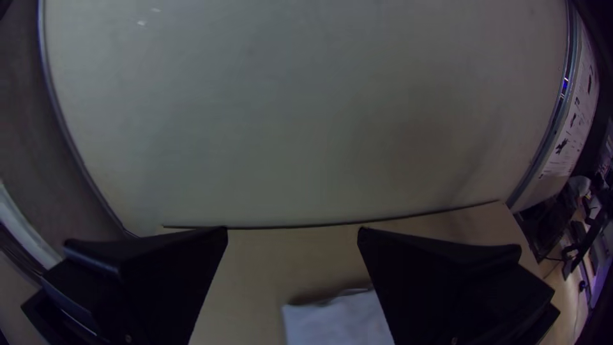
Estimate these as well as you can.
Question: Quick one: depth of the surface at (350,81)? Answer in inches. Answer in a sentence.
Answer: From where the picture was taken, the surface at (350,81) is about 13.1 in away.

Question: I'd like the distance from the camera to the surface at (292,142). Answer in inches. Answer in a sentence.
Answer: The range from the camera to the surface at (292,142) is 15.8 in.

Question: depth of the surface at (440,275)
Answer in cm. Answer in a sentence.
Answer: Seen from the camera, the surface at (440,275) lies at a depth of 4.7 cm.

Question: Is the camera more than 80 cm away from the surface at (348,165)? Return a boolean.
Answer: False

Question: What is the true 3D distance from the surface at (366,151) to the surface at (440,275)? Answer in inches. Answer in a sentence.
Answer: The estimated distance from the surface at (440,275) to the surface at (366,151) is 15.7 in.

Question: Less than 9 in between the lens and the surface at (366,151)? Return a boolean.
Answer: False

